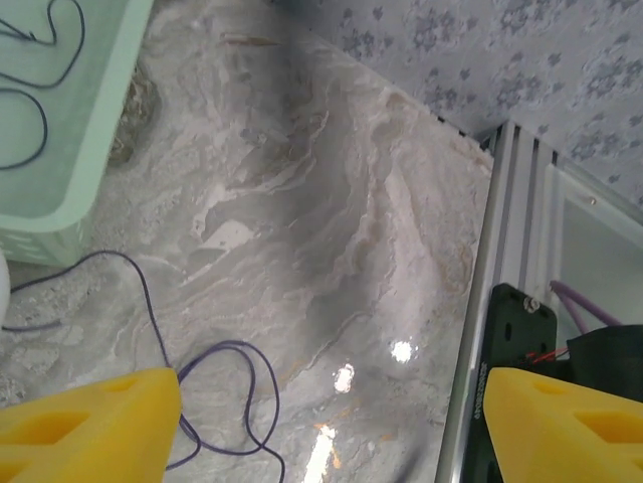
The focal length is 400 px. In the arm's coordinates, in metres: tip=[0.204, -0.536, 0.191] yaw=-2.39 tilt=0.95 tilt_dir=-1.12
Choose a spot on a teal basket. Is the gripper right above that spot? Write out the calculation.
Teal basket: pixel (47, 195)
Spot straight below the gripper: (223, 414)
Error right in the image ≈ -0.119 m
Error up in the image ≈ 0.117 m
Image right, in the arm's axes = (cos(yaw), sin(yaw)) = (cos(-2.39), sin(-2.39)) = (-0.731, -0.683)
Image up, in the arm's axes = (-sin(yaw), cos(yaw)) = (0.683, -0.731)
Move = error right · image right + error up · image up = -0.119 · (-0.731, -0.683) + 0.117 · (0.683, -0.731) = (0.167, -0.004) m
New position = tip + move = (0.204, -0.536) + (0.167, -0.004) = (0.371, -0.540) m
Distance to move = √(0.167² + (-0.004)²) = 0.167 m
Lined up (within 0.02 m)? 0.167 ≥ 0.02, so no
